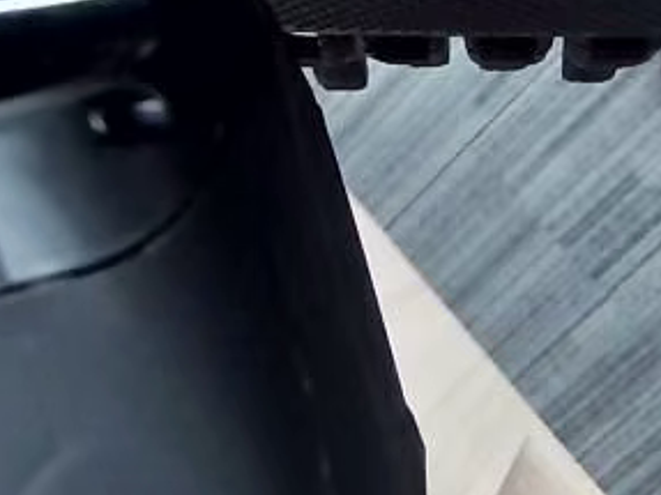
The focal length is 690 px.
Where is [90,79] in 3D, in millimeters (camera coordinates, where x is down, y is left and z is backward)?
(-11, 16, -49)

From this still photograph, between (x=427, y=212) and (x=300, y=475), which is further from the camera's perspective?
(x=427, y=212)

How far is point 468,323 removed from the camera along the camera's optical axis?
68.0 cm

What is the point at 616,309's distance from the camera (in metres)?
0.616

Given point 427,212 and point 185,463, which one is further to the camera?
point 427,212

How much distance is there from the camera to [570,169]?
0.624 meters

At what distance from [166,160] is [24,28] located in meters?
0.014

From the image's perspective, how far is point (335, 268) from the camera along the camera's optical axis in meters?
0.069

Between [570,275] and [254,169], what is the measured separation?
619 mm

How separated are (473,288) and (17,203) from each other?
65.1 cm

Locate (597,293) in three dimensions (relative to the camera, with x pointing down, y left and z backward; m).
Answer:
(0.043, -0.245, -0.621)

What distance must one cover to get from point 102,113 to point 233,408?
2.3cm

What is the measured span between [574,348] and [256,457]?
0.629 meters

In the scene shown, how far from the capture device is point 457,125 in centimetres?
67.1

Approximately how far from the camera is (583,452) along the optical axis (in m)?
0.638

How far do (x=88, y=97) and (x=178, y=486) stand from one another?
0.028 m

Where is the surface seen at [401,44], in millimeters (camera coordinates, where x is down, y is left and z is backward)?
(-32, -11, -107)

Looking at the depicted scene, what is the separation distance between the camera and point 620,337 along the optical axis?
61.5 centimetres

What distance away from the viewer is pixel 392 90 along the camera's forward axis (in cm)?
70.0

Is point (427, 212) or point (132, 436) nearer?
point (132, 436)

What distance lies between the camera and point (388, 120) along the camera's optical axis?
0.705 meters
